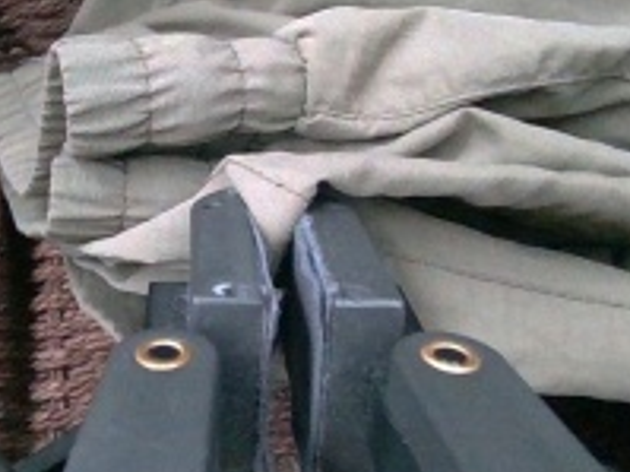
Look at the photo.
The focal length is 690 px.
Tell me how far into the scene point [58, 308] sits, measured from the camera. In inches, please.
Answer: about 10.3 in
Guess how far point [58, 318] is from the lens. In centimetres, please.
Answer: about 26.1 cm
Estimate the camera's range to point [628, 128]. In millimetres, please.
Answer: about 162 mm
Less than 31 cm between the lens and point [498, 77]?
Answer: yes
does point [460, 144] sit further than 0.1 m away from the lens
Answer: yes
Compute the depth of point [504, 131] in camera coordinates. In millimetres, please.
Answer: about 144 mm
